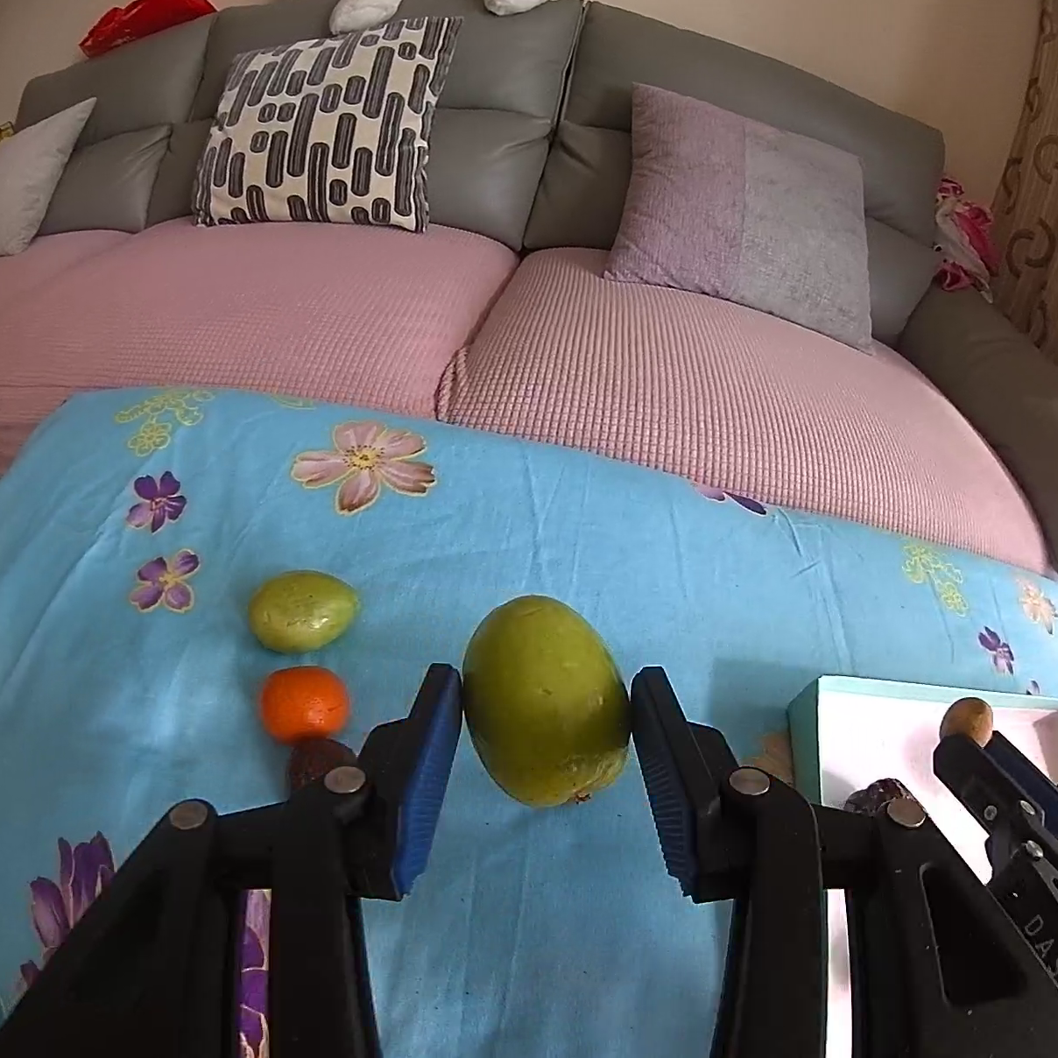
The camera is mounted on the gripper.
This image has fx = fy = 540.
**open gripper how much for the green fruit at (542,687)? Answer in a sentence.**
My estimate is 3.6 cm.

**I need to know which of the green fruit at (542,687) and the black-and-white patterned cushion is farther from the camera. Answer in a sentence.**
The black-and-white patterned cushion is the more distant one.

